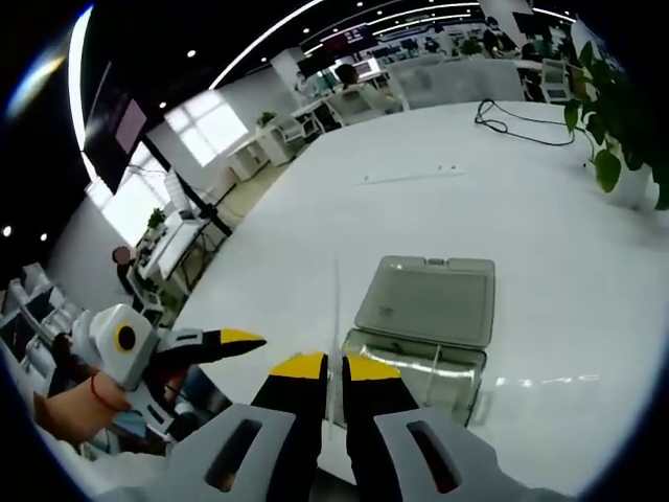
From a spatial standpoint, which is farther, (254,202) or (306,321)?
(254,202)

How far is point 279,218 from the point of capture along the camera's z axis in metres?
0.63

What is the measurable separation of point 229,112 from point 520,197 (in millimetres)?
5843

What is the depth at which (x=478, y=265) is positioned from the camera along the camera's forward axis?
0.773 ft

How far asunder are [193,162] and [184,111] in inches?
53.76

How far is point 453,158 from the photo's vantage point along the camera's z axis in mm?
441

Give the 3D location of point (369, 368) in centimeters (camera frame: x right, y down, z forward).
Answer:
(1.5, 5.0, 9.0)

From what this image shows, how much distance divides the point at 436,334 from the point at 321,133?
147.45 inches

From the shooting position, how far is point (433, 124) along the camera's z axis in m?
0.61

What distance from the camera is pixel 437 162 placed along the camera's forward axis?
45.7 centimetres

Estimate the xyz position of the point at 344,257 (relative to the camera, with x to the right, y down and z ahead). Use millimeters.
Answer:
(17, 3, 400)

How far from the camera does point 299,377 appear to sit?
8.1 centimetres

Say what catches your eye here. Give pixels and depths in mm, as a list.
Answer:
- box (418, 361): 227 mm

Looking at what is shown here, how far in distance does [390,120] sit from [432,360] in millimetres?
912

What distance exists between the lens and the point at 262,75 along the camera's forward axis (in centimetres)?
435.3

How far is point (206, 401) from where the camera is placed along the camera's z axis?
2.198ft
